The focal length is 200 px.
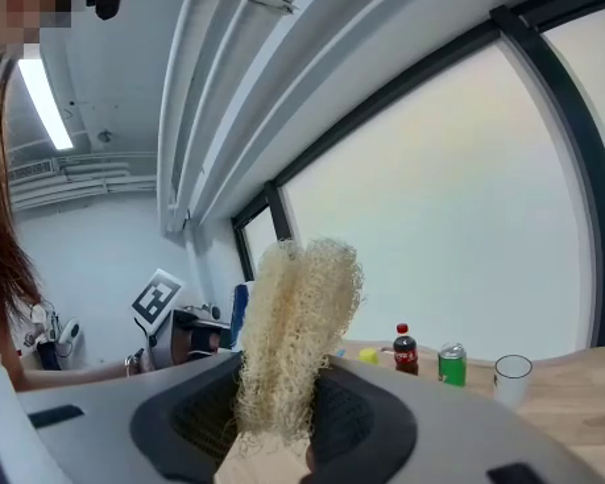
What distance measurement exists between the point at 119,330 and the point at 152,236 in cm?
137.2

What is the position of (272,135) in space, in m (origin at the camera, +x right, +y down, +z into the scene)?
(-0.152, -0.581, 1.006)

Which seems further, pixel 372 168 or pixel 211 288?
pixel 211 288

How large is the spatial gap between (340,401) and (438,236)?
0.91m

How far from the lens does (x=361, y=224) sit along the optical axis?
42.09 inches

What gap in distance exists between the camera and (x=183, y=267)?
253.6 centimetres

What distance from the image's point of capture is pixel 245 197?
69.19 inches

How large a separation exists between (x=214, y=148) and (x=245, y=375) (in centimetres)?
156.8

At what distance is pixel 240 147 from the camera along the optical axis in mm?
1263

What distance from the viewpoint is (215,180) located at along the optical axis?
1616mm

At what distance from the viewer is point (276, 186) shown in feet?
5.13

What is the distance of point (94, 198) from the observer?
6.271 ft

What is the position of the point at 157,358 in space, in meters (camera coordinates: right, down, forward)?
(-0.131, 0.107, 0.136)

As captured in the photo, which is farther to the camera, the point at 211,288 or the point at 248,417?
the point at 211,288

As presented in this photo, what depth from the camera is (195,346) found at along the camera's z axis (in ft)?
0.53

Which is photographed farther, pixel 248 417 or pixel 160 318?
pixel 160 318

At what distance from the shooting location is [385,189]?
3.082 ft

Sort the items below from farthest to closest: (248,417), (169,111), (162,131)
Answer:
1. (162,131)
2. (169,111)
3. (248,417)

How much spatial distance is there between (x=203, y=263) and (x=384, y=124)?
2.48 m

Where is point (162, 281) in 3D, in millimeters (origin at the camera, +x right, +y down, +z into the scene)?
(-157, 44, 189)

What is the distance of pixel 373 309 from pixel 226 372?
1.11 meters

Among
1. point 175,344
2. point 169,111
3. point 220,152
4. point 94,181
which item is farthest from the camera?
point 94,181

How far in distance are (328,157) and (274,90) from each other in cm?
48.6
